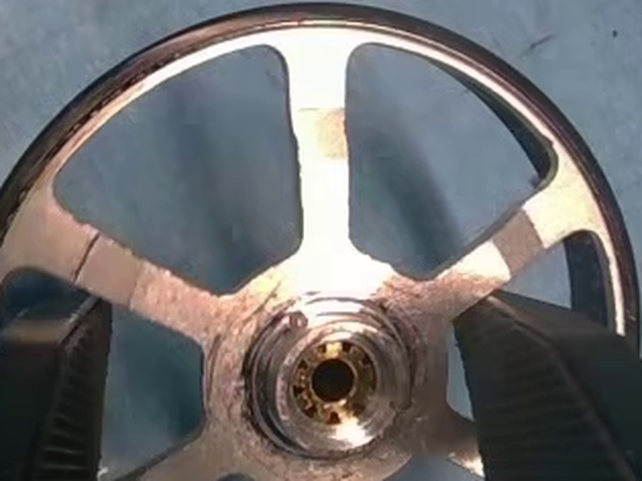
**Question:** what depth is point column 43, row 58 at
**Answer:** 0.114 metres

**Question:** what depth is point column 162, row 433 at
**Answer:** 0.113 metres

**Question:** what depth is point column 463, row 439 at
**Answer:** 0.102 metres

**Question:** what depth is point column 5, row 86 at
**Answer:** 0.111 metres

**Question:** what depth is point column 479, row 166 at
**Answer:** 0.150 metres

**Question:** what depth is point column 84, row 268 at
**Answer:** 0.092 metres

